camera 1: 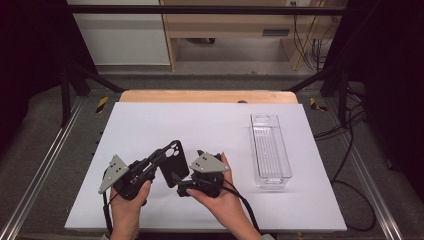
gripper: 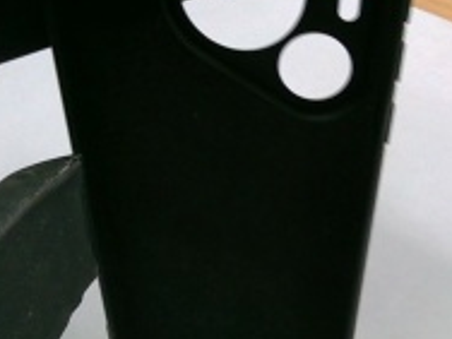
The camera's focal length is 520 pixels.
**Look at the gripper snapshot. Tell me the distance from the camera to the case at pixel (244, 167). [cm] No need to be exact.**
14 centimetres

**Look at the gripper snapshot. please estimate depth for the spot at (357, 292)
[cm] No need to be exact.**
15 centimetres

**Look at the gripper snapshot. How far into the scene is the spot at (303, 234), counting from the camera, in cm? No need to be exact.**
14 centimetres

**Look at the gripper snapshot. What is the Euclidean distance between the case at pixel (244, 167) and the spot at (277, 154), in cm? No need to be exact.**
1 centimetre

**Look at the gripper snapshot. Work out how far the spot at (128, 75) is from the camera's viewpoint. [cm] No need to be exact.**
13 centimetres

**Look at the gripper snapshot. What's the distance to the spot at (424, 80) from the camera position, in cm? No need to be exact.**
38 centimetres

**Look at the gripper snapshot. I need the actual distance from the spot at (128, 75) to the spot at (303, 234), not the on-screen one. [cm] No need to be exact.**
6 centimetres

